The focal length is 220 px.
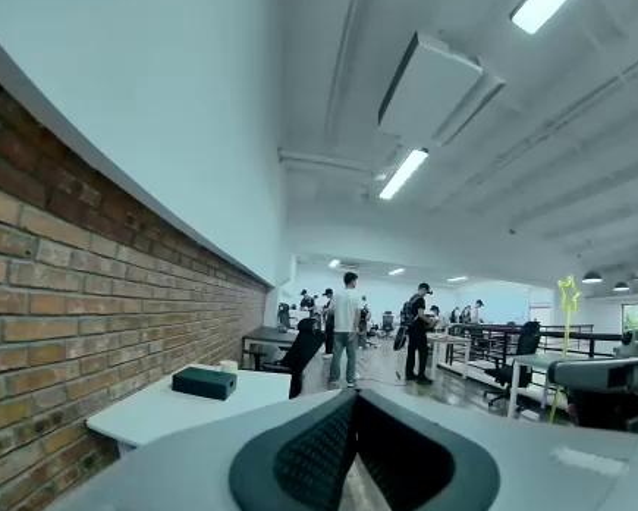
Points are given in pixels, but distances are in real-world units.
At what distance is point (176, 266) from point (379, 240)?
3480 mm

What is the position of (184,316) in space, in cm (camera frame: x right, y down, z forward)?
(-73.9, 31.0, 110.1)

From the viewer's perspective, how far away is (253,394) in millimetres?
866

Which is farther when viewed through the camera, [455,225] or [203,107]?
[455,225]

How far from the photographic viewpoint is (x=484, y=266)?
3.83m

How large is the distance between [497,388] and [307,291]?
400.0cm

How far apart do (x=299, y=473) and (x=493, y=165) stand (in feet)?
12.56

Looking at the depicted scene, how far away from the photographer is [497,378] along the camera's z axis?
6.566 feet

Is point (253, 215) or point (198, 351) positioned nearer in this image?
point (198, 351)

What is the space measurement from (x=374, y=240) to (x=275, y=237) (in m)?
1.84

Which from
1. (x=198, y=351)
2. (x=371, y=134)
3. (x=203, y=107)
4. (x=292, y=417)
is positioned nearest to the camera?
(x=292, y=417)

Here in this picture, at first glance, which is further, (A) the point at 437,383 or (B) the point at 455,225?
(B) the point at 455,225

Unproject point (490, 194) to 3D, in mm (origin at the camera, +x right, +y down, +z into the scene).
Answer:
(3085, -1219, 3337)

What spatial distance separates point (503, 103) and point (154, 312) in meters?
3.34

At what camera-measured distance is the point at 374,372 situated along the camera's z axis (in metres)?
3.50

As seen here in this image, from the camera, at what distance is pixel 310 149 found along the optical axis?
282.3 cm

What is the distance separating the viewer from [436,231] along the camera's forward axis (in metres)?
3.99

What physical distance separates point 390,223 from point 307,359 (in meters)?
2.99

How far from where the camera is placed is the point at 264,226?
240.4 cm

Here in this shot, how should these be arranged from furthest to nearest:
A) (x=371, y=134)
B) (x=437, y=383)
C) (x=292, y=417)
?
1. (x=437, y=383)
2. (x=371, y=134)
3. (x=292, y=417)

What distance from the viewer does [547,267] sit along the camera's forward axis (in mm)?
3700

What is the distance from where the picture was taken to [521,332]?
6.192 ft

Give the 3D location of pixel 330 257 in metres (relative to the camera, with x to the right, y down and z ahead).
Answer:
(0.213, 0.037, 4.077)
